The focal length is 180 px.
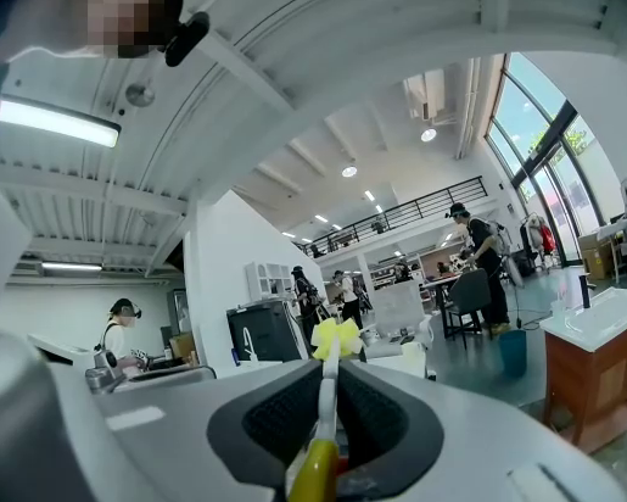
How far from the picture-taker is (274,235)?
4.456 m

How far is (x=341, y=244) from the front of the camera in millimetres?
7495

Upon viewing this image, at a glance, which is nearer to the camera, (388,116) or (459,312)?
(459,312)

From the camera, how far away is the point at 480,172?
4440 millimetres

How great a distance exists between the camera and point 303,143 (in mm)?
5954

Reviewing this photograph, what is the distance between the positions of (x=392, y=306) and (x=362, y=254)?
208.11 inches

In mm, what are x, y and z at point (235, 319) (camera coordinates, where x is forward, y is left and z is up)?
(1829, 848, -721)

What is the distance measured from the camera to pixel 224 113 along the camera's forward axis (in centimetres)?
141.4

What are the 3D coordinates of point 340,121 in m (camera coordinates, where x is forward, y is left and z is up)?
(5.070, -0.742, 4.004)

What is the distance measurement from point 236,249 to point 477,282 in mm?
3585

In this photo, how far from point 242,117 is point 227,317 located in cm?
200.6

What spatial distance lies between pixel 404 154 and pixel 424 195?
1688 mm

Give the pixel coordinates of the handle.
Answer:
(326, 418)

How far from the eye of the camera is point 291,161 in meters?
6.589

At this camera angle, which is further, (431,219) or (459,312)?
(431,219)

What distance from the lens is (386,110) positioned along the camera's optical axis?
14.781ft

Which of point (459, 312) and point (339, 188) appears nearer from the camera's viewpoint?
point (459, 312)

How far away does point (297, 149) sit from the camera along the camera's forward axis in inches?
236.16
